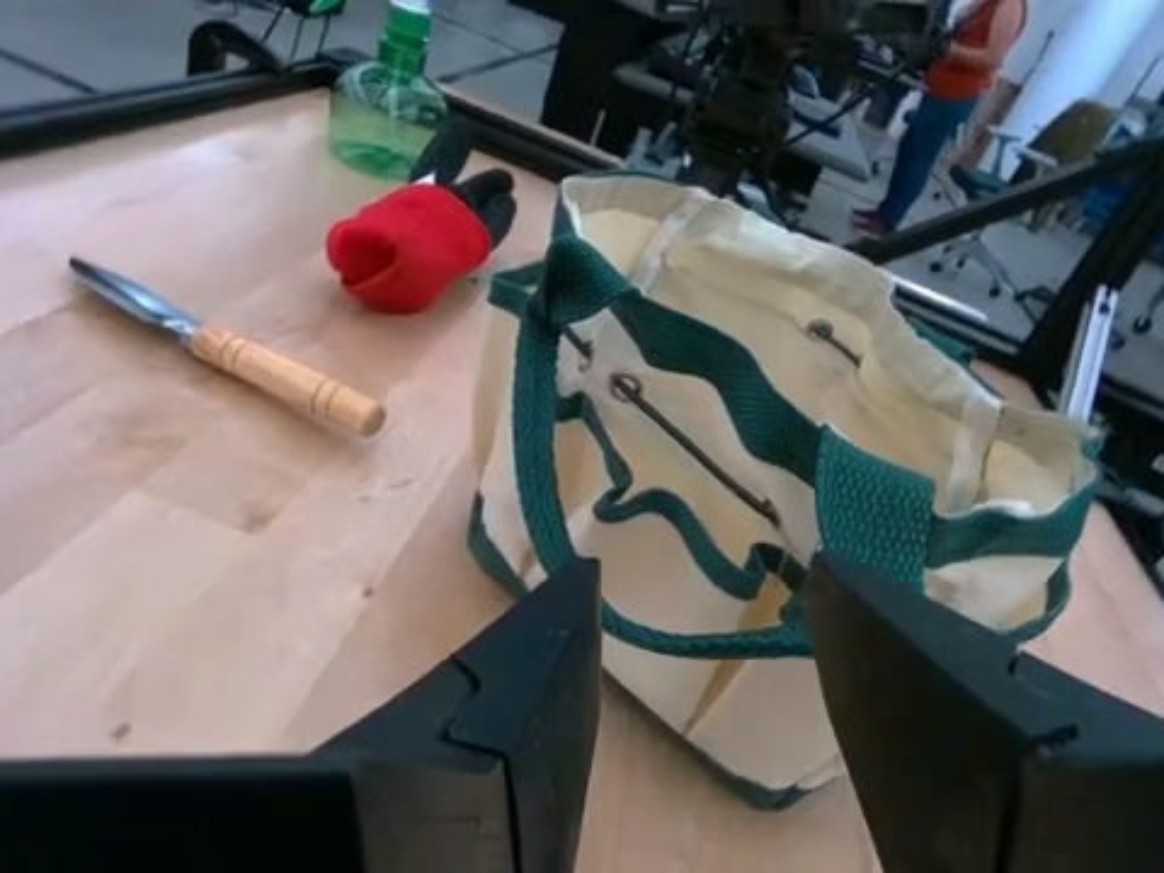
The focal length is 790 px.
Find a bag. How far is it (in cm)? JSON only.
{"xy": [731, 425], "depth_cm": 16.4}
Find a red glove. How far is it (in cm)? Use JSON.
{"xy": [413, 243], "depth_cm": 41.3}
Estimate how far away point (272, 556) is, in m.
0.275
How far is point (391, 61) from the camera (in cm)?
57.3
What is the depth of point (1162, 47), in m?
4.222
